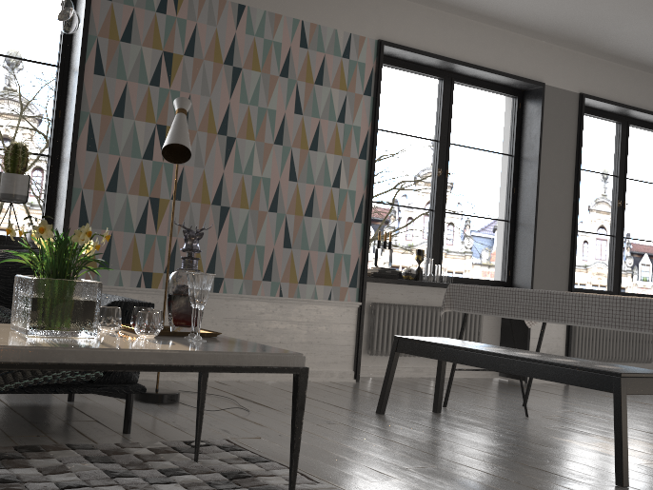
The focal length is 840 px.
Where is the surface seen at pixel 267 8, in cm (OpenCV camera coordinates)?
(-42, -170, 596)

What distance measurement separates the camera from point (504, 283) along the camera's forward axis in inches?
297

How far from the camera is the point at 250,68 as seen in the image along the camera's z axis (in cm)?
589

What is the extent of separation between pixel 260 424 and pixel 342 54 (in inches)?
125

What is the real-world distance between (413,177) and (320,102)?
40.7 metres

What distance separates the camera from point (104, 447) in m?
3.30

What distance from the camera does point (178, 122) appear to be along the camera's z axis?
4.56 m

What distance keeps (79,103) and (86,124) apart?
0.46 feet

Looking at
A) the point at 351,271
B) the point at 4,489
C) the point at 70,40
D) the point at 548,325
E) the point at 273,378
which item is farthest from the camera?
the point at 548,325

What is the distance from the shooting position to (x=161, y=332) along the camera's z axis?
2876 millimetres

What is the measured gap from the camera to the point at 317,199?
6.21m

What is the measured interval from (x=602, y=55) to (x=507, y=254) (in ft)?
6.78

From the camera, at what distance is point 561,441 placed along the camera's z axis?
455cm

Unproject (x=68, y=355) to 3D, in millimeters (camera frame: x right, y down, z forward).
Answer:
(-697, 298, 2249)

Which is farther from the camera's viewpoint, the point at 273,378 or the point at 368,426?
the point at 273,378

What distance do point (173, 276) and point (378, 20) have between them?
4.07 meters

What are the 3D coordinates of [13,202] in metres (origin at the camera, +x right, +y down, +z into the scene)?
(-1.90, -0.26, 5.01)

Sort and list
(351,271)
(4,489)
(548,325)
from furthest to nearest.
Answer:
(548,325)
(351,271)
(4,489)

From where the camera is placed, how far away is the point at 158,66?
5.50m

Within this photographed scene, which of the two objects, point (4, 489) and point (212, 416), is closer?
point (4, 489)

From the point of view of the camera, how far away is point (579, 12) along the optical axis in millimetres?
6694

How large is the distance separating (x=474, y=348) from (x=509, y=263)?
334cm

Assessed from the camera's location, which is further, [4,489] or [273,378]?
[273,378]
